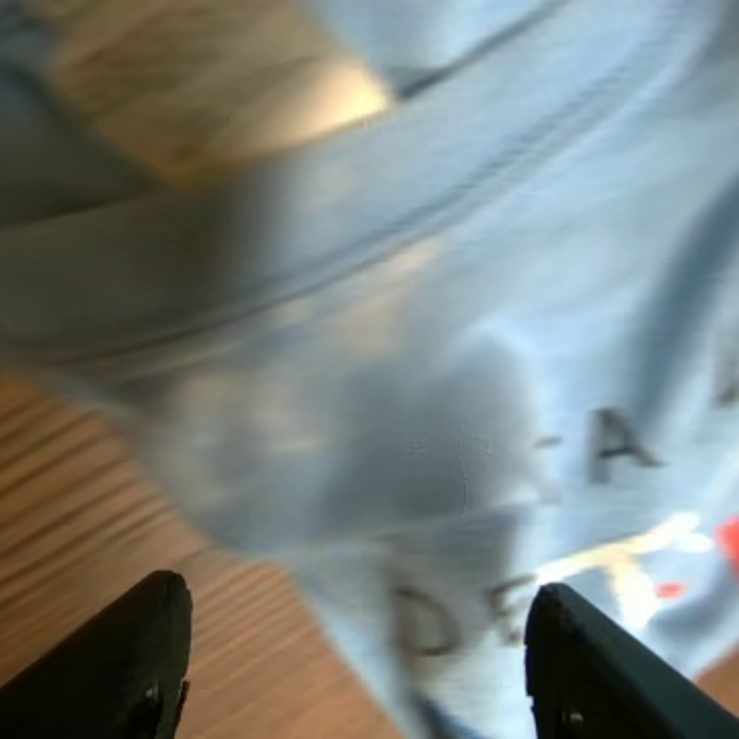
Please say distance from gripper finger tip until the cloth near (518, 345). In inches, please. Round it. Number only.
3
